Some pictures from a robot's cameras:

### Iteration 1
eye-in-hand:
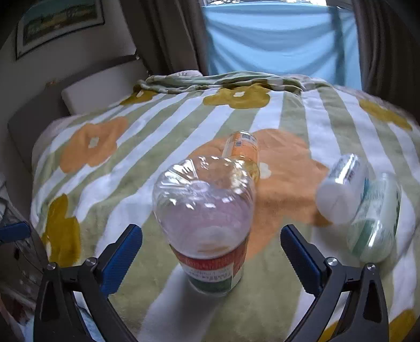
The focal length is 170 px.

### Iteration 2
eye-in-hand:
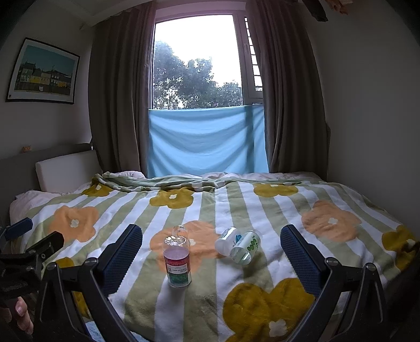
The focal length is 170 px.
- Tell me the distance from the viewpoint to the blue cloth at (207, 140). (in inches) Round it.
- Around 56 inches.
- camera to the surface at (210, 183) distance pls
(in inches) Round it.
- Around 39 inches.
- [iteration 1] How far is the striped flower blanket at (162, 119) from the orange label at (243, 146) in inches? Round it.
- Around 15 inches.
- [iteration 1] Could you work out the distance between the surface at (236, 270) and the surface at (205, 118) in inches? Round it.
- Around 16 inches.
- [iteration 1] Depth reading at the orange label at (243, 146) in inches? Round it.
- Around 9 inches.
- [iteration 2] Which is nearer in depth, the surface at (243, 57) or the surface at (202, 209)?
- The surface at (202, 209).
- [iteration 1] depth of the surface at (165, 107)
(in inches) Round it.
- Around 23 inches.
